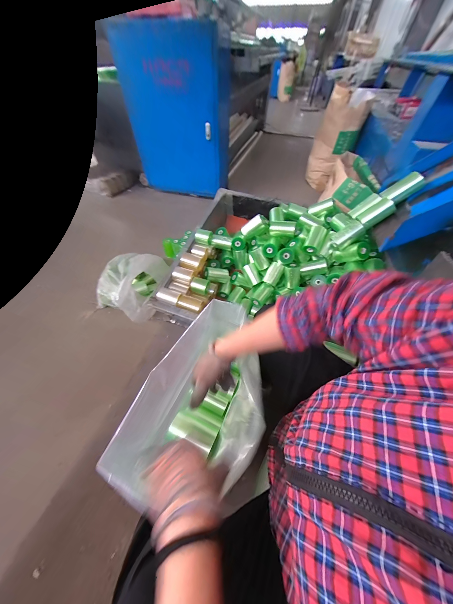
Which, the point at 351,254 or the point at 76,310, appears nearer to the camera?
the point at 351,254

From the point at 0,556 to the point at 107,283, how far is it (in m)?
0.914

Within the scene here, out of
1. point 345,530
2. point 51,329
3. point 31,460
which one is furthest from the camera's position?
point 51,329

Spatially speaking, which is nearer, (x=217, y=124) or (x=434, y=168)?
(x=434, y=168)

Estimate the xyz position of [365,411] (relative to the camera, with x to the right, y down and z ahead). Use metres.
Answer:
(0.124, 0.097, 0.172)

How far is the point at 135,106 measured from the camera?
133.0 centimetres

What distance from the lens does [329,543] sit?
0.147 metres

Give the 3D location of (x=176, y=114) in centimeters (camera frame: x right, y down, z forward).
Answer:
(-34.3, -129.4, 134.0)

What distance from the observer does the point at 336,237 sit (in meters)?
0.776

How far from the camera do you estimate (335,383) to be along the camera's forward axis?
0.737 ft

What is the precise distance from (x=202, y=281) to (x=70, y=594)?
37.09 inches

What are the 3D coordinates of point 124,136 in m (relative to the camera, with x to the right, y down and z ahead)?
(-0.824, -1.331, 1.563)

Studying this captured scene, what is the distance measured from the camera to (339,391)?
0.211m

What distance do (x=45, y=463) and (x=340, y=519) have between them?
0.891m

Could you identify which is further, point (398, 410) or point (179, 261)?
point (179, 261)

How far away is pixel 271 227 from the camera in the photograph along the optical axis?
896mm

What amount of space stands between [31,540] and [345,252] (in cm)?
129.6

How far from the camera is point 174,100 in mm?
1274

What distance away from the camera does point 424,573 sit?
0.350 feet

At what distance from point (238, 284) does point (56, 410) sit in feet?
2.944

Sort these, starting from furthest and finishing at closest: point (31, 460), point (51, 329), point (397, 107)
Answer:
1. point (397, 107)
2. point (51, 329)
3. point (31, 460)

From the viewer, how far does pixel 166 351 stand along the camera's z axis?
2.794ft

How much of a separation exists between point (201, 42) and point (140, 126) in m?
0.662
